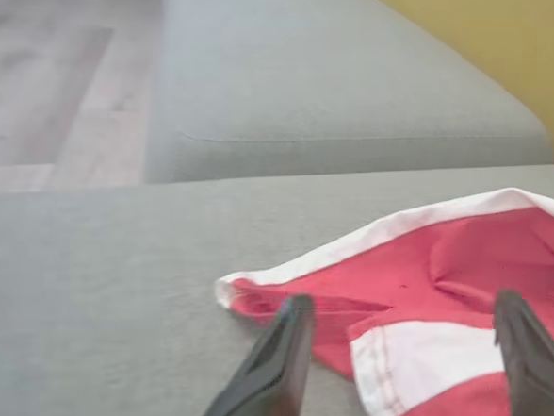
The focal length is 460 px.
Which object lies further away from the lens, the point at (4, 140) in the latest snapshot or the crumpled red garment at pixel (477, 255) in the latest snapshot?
point at (4, 140) in the latest snapshot
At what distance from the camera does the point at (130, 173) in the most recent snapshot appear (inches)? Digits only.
46.7
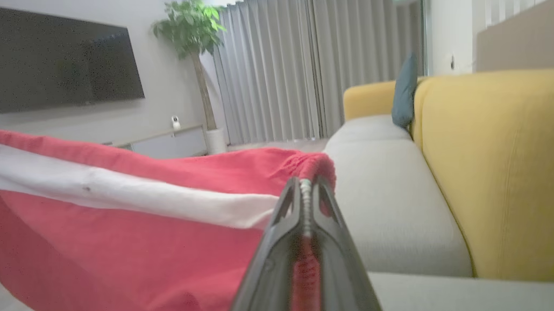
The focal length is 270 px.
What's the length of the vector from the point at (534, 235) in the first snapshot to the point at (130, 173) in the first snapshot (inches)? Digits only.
41.8
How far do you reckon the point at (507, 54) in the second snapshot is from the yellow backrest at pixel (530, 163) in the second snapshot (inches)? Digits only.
37.3
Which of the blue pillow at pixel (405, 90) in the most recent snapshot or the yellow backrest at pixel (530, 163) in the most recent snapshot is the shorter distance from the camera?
yellow backrest
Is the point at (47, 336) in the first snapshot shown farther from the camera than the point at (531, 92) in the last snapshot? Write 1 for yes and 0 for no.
0
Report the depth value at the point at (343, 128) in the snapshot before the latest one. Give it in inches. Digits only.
23.0
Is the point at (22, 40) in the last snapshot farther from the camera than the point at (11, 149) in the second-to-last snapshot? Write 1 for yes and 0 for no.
1
